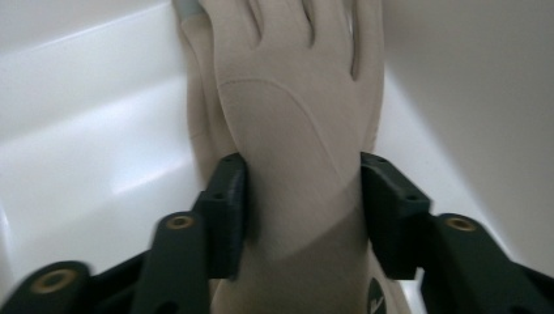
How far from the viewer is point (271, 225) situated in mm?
89

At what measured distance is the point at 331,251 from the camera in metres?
0.09

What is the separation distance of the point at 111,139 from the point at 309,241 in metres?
0.13

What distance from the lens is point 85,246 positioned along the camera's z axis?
0.464ft

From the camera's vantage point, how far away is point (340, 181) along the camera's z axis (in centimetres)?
9.3

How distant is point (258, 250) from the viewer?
0.09 meters

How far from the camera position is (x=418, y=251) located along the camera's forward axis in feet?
0.25

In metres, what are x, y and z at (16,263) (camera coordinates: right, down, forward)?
(-0.126, 0.052, 0.137)

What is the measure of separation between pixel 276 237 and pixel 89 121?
0.13 metres

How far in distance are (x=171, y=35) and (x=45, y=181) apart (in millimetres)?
107

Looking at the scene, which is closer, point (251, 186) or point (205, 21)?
point (251, 186)

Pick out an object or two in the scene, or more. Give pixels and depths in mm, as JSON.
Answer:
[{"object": "glove", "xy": [294, 124], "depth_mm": 99}]

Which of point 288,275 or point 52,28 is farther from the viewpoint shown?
point 52,28

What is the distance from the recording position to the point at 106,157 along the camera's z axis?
6.01 inches

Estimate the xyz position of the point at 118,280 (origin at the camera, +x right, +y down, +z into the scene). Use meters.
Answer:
(-0.036, 0.028, 0.063)

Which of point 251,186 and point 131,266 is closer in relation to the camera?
point 131,266

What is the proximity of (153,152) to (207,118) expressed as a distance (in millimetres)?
35

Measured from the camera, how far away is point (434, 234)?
67 mm
